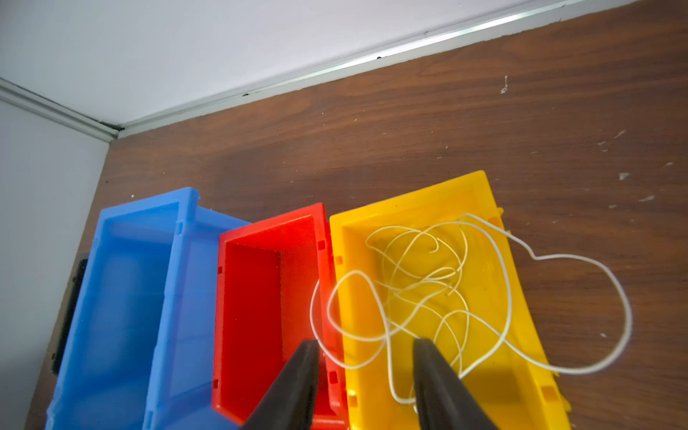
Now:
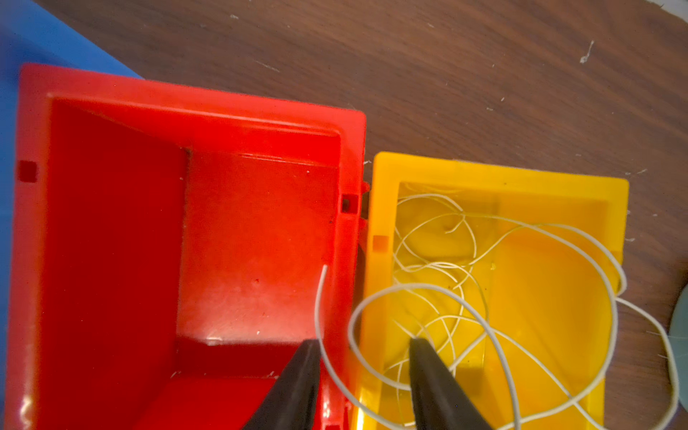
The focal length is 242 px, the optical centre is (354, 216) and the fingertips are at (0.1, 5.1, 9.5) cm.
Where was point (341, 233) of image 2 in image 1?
[320, 261]
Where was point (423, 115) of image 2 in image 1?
[394, 181]
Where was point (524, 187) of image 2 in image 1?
[412, 203]
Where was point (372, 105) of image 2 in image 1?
[363, 190]
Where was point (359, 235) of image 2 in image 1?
[331, 262]
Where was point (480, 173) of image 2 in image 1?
[381, 206]
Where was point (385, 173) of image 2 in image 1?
[334, 225]
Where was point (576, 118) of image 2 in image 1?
[519, 128]
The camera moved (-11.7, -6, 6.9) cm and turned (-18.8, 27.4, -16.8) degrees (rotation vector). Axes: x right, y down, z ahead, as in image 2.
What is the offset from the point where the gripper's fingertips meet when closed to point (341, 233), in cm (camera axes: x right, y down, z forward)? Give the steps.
Same point in image 1: (320, 261)
Lens distortion: small
Corrected for the turn = (320, 261) rotated by (18.8, -27.4, 16.8) degrees = (180, 147)
Disparity in x = 180 − 341 = -161 px
Pixels from centre = 180 − 354 = -174 px
Depth = (focal length × move right − pixels from centre × move ahead) ÷ disparity = (242 × (-11.7) − (-174) × 6.9) ÷ (-161) = (-2831.4 − (-1200.6)) ÷ (-161) = -1630.8 ÷ (-161) = 10.1 cm
Right of the camera = (x − centre x) × depth ÷ focal length = (341 − 354) × 10.1 ÷ 242 = -0.5 cm
Down from the camera = (y − centre y) × depth ÷ focal length = (233 − 216) × 10.1 ÷ 242 = 0.7 cm
From the fingertips = (right, down, depth) − fingertips = (-0.5, 0.7, 10.1) − (0.1, 5.1, 9.5) = (-0.6, -4.4, 0.6) cm
Between the fingers? no
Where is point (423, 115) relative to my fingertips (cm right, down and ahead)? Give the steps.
Same point in image 1: (394, 181)
Lens distortion: small
Corrected for the turn = (394, 181) rotated by (18.8, -27.4, 16.8) degrees = (297, 87)
Disparity in x = 297 − 423 = -126 px
Pixels from centre = 297 − 354 = -57 px
Depth = (focal length × move right − pixels from centre × move ahead) ÷ disparity = (242 × (-11.7) − (-57) × 6.9) ÷ (-126) = (-2831.4 − (-393.3)) ÷ (-126) = -2438.1 ÷ (-126) = 19.3 cm
Right of the camera ≈ 5.5 cm
Down from the camera ≈ -7.6 cm
From the fingertips = (right, down, depth) − fingertips = (5.5, -7.6, 19.3) − (0.1, 5.1, 9.5) = (5.4, -12.7, 9.8) cm
Between the fingers? no
